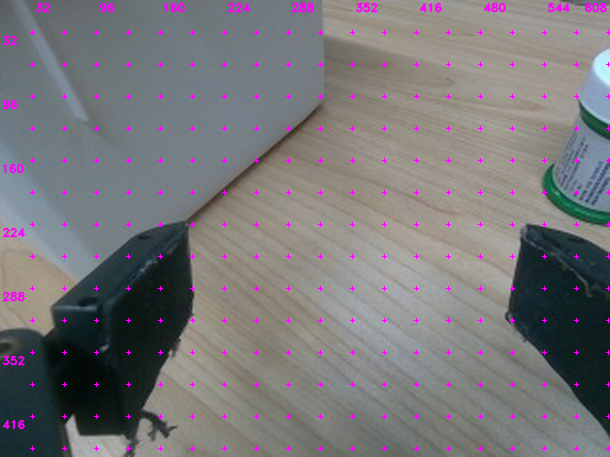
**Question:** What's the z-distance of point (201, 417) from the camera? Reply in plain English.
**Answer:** About 12.7cm.

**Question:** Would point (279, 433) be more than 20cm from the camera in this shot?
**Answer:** no

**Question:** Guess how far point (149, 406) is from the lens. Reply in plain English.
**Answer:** About 13.1cm.

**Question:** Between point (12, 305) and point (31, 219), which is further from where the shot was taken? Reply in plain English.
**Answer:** Point (12, 305) is farther.

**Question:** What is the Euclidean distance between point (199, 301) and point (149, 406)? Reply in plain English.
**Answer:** 3.9cm or so.

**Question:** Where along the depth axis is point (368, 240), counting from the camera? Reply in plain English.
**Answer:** The camera is 16.7cm from point (368, 240).

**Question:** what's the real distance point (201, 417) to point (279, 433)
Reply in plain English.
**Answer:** approx 2.5cm

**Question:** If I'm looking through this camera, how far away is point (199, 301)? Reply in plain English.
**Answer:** The depth is 15.5cm.

